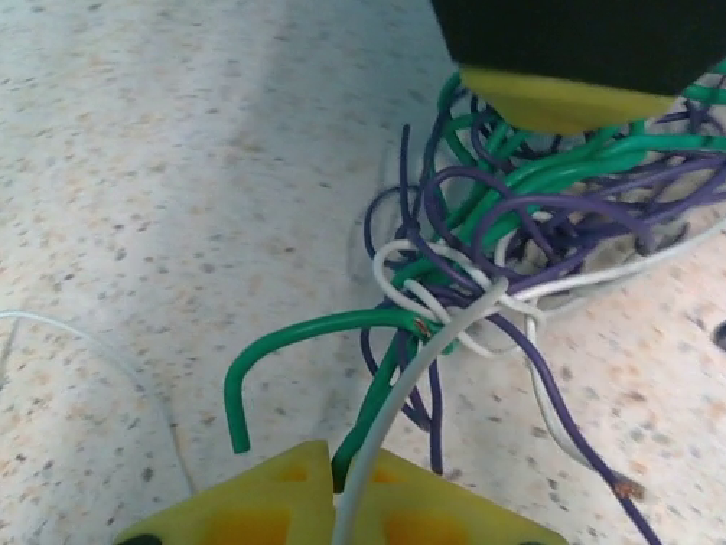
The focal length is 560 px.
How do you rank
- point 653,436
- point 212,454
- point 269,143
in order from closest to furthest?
point 653,436 → point 212,454 → point 269,143

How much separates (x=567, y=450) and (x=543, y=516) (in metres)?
0.02

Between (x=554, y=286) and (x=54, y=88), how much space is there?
19.9cm

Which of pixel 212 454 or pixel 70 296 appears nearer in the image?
pixel 212 454

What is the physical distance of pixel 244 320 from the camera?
0.16 m

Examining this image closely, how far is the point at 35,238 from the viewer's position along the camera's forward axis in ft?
0.64

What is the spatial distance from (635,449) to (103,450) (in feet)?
0.47

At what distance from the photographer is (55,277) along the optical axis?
0.19 metres

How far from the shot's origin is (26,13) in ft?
0.75

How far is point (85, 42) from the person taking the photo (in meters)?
0.21

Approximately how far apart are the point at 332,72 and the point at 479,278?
0.09 metres

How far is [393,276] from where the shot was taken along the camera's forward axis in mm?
149

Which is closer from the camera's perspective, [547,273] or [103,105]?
[547,273]

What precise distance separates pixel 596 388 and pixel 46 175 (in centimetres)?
19.5

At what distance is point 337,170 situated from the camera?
6.60 inches

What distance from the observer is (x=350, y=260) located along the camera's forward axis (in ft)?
0.52

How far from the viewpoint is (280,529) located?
0.07 meters

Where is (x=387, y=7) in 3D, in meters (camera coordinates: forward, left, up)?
(0.179, -0.008, 0.084)

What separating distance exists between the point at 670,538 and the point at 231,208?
14.1 centimetres

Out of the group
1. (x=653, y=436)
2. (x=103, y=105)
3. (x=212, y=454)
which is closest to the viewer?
(x=653, y=436)

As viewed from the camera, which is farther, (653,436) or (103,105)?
(103,105)

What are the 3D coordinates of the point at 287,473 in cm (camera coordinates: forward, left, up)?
(8.0, 1.1, -2.9)

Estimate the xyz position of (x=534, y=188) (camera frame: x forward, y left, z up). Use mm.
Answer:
(128, -38, 19)
